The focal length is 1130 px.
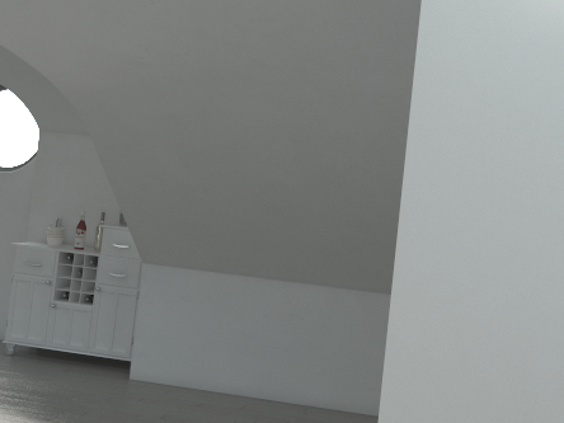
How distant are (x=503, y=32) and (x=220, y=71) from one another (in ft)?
12.2

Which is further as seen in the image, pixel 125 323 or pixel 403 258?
pixel 125 323

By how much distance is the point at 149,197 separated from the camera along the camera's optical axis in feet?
27.0

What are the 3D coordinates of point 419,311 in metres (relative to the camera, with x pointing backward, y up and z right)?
(-3.37, -0.30, 0.41)

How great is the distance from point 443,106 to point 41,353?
706cm

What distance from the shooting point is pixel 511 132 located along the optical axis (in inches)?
130

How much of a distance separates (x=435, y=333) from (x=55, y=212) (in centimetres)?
707

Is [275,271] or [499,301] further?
[275,271]

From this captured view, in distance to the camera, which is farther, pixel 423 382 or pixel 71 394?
pixel 71 394

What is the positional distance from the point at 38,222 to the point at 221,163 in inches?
116

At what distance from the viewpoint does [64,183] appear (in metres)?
9.97

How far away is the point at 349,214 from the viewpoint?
779cm

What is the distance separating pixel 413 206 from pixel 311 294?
5.35 meters

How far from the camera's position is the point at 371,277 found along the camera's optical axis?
8398mm

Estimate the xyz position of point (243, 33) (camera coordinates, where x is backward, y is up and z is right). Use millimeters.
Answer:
(-6535, 1038, -227)

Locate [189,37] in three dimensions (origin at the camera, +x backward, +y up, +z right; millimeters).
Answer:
(-6675, 1035, -548)

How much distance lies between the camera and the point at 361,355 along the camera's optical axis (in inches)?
338

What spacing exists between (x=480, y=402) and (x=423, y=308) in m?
0.32

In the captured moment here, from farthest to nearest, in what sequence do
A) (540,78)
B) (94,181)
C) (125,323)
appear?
1. (94,181)
2. (125,323)
3. (540,78)

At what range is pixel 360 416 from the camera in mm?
8511

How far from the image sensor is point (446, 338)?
3.35 m

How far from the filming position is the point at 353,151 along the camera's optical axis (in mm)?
7202

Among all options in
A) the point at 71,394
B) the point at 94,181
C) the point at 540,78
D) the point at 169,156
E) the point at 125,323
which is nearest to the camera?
the point at 540,78
